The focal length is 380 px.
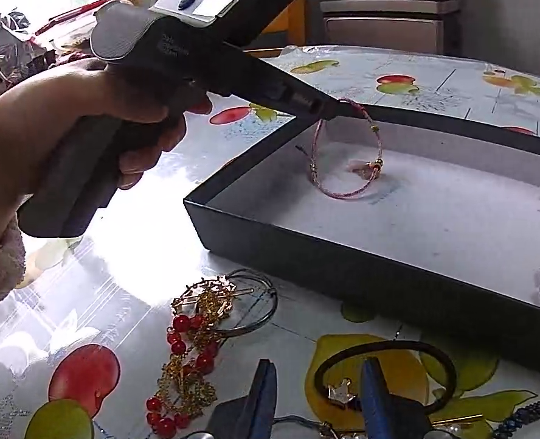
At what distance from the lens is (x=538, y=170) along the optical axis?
0.738ft

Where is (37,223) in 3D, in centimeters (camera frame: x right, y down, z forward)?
(-12.3, -0.3, 17.0)

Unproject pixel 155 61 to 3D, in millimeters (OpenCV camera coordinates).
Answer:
(-48, -65, 139)

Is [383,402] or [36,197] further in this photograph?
[36,197]

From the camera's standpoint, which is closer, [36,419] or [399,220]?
[36,419]

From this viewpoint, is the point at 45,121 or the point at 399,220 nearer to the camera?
the point at 45,121

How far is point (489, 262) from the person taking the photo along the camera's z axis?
0.18m

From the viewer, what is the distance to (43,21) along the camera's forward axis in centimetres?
75.0

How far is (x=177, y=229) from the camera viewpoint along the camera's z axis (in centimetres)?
27.8

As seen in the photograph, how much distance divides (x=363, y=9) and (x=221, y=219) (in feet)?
3.55

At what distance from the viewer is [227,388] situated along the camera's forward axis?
162mm

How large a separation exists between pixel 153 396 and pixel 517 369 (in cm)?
17.7

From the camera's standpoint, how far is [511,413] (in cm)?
11.7

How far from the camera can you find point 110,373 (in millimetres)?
182

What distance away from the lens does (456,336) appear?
0.15 m

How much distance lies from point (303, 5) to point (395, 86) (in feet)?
1.30

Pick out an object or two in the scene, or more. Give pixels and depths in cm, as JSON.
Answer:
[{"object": "star", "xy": [340, 393], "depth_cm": 14.3}]

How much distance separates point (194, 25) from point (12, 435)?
0.781 ft
